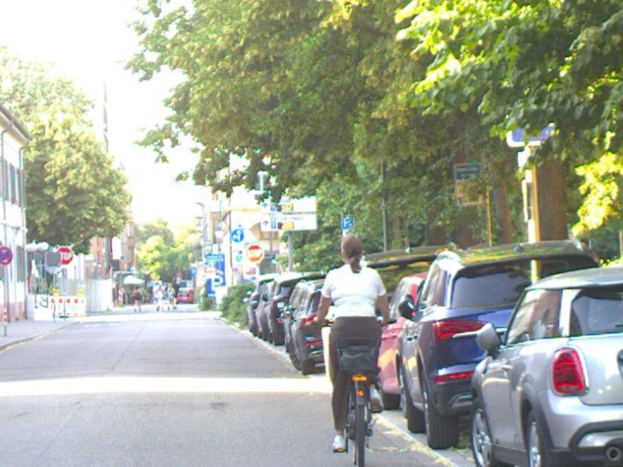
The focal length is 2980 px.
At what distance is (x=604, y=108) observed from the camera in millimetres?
35608

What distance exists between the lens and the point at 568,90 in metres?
36.1

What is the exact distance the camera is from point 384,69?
51.6 metres

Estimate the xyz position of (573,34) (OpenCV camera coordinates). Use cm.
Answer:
(310, -234, 3546)

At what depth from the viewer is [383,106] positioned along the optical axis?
51790 mm

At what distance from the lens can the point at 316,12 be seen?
48.4 metres

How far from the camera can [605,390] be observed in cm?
1834

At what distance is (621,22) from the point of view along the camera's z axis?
34165 millimetres

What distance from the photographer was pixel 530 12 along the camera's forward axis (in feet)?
114

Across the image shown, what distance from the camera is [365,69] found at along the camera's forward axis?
51.1m
